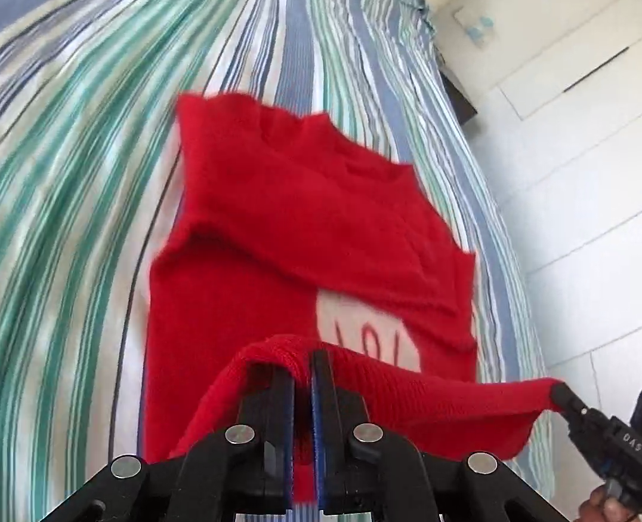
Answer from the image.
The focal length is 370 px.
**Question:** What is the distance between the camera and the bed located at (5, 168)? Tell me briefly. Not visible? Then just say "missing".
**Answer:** Approximately 5.8 inches.

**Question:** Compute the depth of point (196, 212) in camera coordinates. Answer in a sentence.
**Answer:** That's 8.4 inches.

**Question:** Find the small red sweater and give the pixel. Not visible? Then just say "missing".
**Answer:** (303, 228)

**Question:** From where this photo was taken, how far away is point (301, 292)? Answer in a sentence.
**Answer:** The camera is 10.2 inches from point (301, 292).

